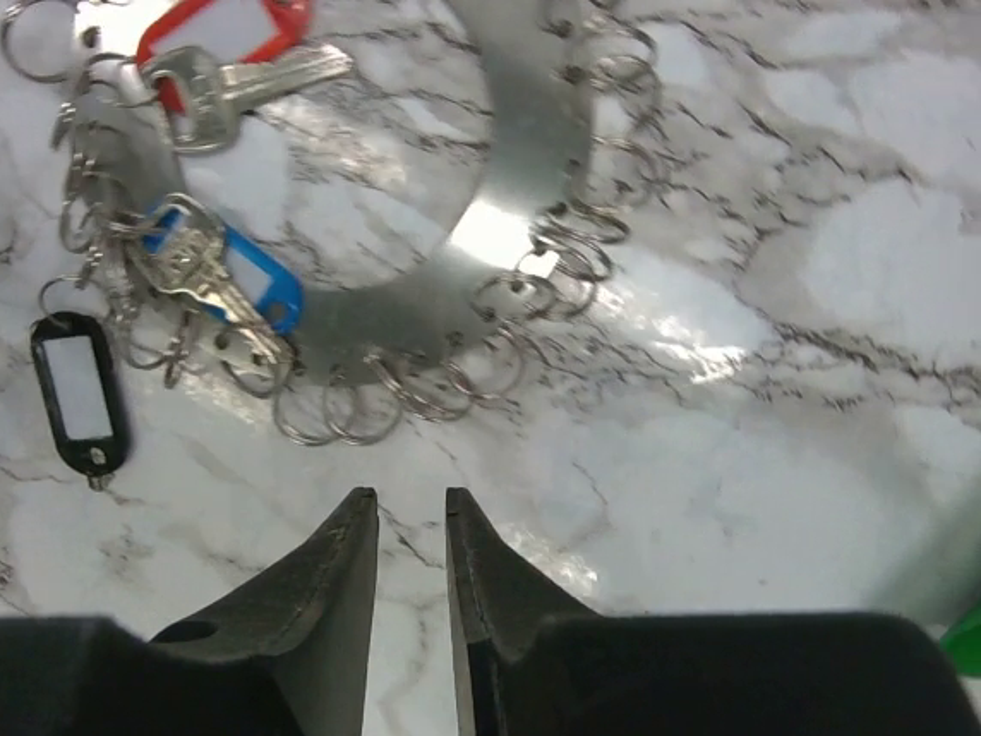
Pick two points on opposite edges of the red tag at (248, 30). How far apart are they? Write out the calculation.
Physical size ≈ 4.3 cm
Endpoints: (144, 32), (305, 29)
Size in pixels = √((305 − 144)² + (32 − 29)²) = 161 px
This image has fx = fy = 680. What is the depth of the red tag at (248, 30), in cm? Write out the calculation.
Depth = focal length × physical size ÷ size in pixels = 680 × 4.3 ÷ 161 = 18.2 cm
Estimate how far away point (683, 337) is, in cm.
19.2
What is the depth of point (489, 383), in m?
0.20
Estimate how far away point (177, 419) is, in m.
0.20
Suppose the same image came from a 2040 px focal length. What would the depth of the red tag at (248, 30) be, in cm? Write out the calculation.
Depth = focal length × physical size ÷ size in pixels = 2040 × 4.3 ÷ 161 = 54.5 cm
